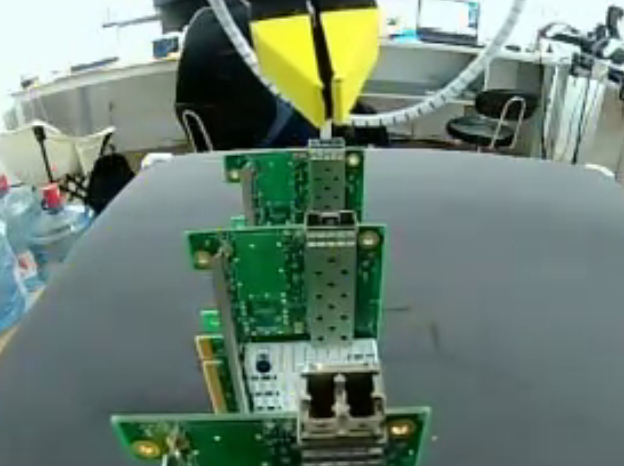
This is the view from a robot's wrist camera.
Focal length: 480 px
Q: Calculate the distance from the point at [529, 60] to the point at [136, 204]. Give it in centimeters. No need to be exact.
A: 237 centimetres
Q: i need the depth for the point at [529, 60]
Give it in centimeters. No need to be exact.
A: 229 centimetres
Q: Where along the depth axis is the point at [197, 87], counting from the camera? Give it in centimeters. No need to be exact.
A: 172 centimetres
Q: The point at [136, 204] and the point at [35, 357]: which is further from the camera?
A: The point at [136, 204]
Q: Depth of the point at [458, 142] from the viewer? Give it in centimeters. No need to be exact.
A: 266 centimetres
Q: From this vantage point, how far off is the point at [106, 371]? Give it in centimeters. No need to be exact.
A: 31 centimetres
